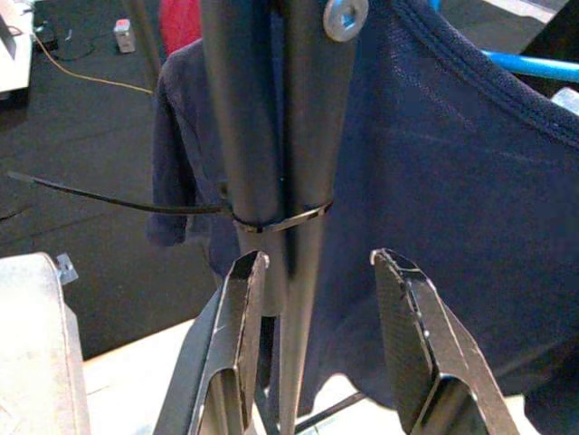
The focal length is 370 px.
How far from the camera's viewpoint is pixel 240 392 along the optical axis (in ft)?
0.231

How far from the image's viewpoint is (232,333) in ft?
0.242

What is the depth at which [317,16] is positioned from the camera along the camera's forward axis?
7.9cm

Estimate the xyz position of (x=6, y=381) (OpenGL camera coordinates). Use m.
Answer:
(-0.384, -0.229, -0.489)

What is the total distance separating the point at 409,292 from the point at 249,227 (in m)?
0.062

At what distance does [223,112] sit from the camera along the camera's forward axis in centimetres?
10.0

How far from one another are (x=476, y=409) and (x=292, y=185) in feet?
0.253

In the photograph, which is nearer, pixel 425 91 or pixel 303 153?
pixel 303 153

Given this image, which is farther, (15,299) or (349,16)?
(15,299)

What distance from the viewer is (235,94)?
0.094m

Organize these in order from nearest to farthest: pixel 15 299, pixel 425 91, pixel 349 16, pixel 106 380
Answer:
pixel 349 16 < pixel 425 91 < pixel 15 299 < pixel 106 380

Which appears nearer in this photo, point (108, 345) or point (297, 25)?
point (297, 25)

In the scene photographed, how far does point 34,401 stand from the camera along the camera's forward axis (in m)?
0.483

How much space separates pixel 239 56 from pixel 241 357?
68mm

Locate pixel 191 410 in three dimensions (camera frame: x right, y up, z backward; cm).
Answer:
(-1.7, -3.4, -6.2)

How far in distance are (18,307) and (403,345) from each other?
0.690 meters

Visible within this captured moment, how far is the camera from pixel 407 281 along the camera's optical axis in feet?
0.280

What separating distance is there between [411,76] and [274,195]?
7.5 centimetres

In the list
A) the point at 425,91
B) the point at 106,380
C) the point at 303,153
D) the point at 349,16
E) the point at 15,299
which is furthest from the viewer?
the point at 106,380

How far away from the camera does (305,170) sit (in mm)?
112

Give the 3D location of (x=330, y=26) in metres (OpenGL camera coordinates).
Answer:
(0.009, 0.042, -0.080)

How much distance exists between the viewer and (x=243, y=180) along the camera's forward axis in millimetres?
114

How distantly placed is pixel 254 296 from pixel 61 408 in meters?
0.584
